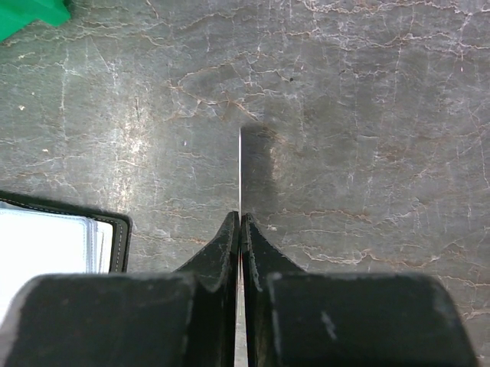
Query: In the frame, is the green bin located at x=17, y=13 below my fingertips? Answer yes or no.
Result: No
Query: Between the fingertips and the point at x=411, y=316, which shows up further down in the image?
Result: The point at x=411, y=316
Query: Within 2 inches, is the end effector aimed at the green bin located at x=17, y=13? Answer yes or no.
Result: No
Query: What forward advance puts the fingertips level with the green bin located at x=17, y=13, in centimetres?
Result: 6.0
